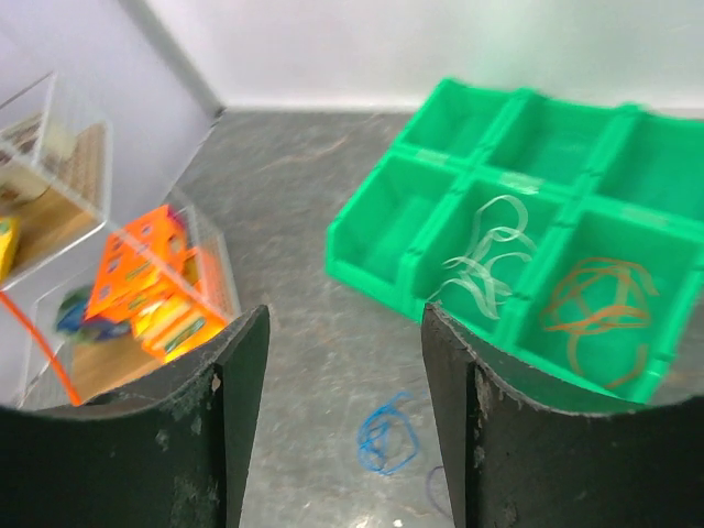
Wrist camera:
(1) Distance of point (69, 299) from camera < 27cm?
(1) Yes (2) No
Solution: (2)
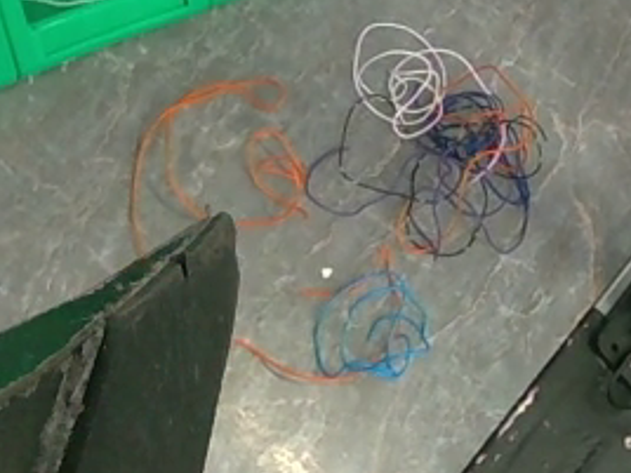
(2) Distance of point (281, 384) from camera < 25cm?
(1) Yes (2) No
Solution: (2)
